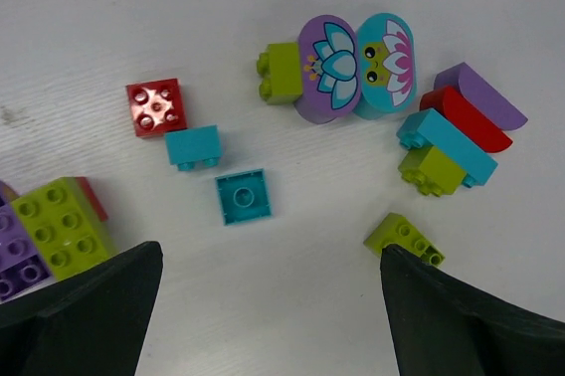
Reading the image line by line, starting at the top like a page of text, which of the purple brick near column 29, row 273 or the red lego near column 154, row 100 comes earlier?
the red lego
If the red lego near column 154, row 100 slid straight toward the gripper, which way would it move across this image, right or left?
right
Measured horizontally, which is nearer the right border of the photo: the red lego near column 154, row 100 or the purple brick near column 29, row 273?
the red lego
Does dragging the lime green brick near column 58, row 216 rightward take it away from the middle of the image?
no
